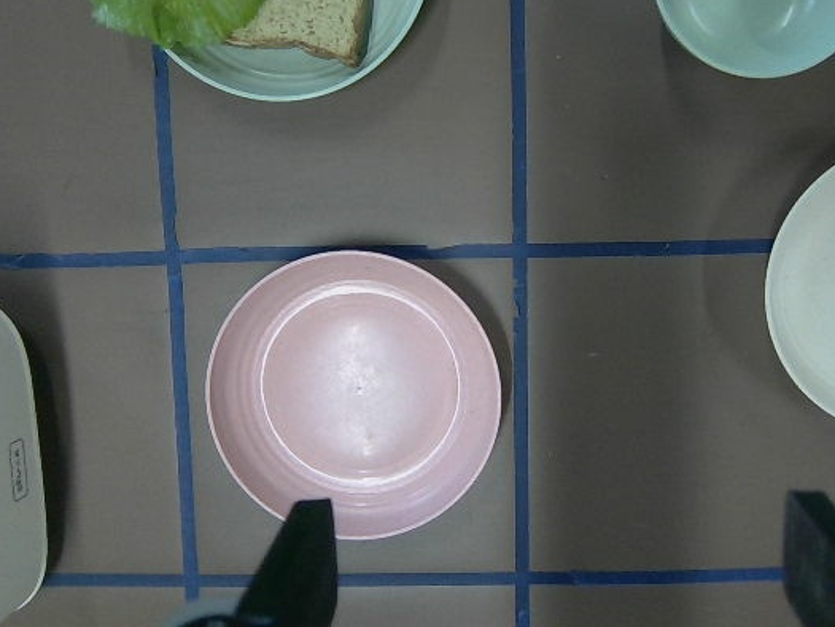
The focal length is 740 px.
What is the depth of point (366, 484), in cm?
53.1
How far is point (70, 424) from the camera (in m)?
0.530
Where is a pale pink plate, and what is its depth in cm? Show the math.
Pixel: (353, 379)
Edges: (215, 347), (494, 440)
Span in the image = sqrt((494 - 215)**2 + (440 - 347)**2) = 294 px
Physical span ~ 20.5 cm
Depth = focal length * physical span / span in the image = 740 * 20.5 / 294 = 51.6 cm
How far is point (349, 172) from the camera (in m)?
0.509
